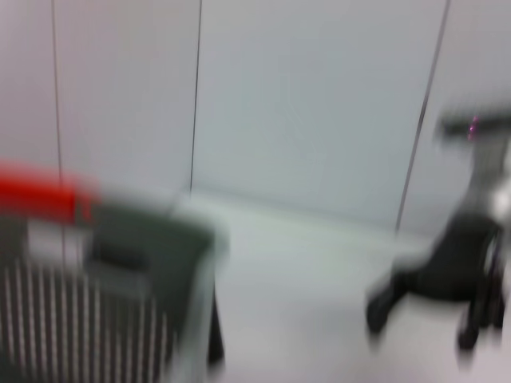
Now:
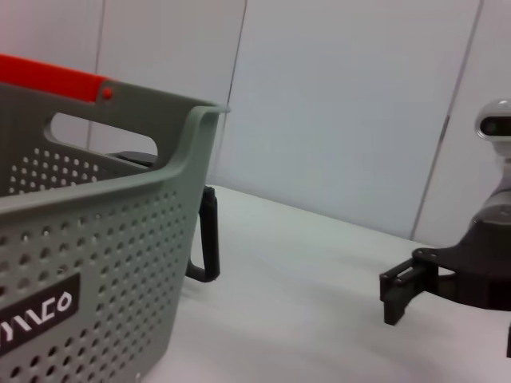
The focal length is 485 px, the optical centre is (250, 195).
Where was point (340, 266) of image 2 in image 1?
[334, 287]
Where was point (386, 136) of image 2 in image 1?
[362, 130]
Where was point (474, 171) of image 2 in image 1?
[453, 159]
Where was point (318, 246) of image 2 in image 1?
[308, 261]
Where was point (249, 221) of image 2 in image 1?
[235, 239]
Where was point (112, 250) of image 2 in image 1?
out of view
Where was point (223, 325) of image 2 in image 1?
out of view
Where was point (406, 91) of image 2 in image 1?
[380, 82]
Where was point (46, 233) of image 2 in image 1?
out of view
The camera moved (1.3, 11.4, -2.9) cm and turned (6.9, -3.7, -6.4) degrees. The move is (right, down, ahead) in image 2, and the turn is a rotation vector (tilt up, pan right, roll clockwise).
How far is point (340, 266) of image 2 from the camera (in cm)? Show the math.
In image 1: (334, 287)
Lens distortion: small
Corrected for the turn = (334, 287) rotated by (-6.9, 3.7, 6.4) degrees = (355, 362)
Disparity in y = 362 - 266 = 96 px
Pixels from centre = 362 - 195 = 167 px
Depth = (focal length * move down - pixels from centre * move ahead) / disparity = (485 * 11.4 - 167 * (-2.9)) / 96 = (5529 - (-484.3)) / 96 = 6013.3 / 96 = 62.6 cm
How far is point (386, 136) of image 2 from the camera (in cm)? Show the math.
In image 1: (362, 130)
Lens distortion: small
Corrected for the turn = (362, 130) rotated by (-6.9, 3.7, 6.4) degrees = (398, 203)
Disparity in y = 203 - 136 = 67 px
Pixels from centre = 203 - 195 = 8 px
Depth = (focal length * move down - pixels from centre * move ahead) / disparity = (485 * 11.4 - 8 * (-2.9)) / 67 = (5529 - (-23.2)) / 67 = 5552.2 / 67 = 82.9 cm
